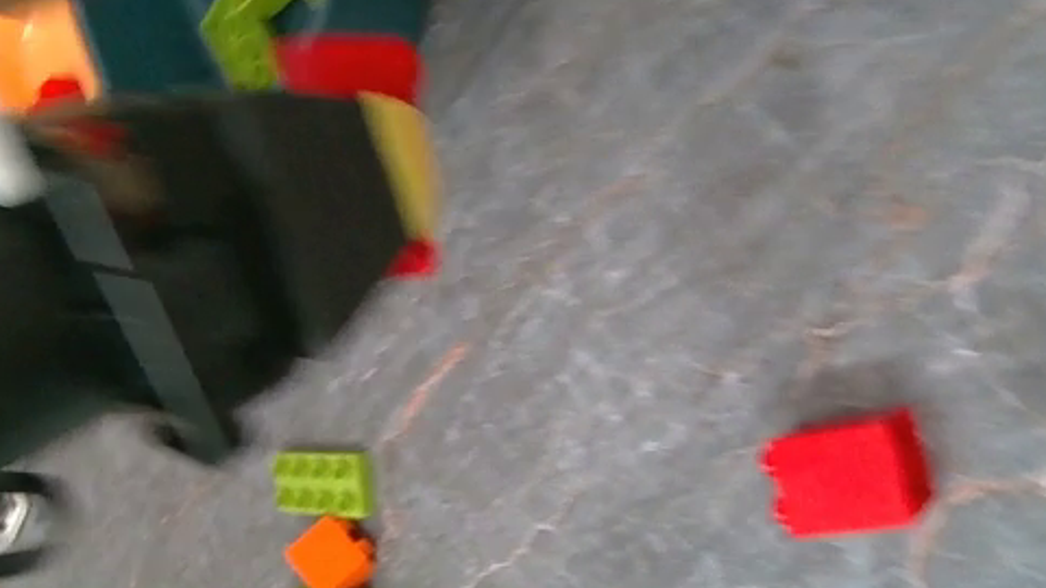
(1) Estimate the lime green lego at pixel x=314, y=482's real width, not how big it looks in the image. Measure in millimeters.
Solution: I'd estimate 32 millimeters.
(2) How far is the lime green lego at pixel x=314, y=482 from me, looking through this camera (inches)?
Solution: 16.9 inches or so.
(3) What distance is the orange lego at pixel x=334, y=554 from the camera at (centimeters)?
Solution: Roughly 41.3 centimeters from the viewpoint.
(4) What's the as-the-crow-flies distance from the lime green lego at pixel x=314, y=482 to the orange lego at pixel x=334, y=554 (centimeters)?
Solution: My estimate is 3.9 centimeters.
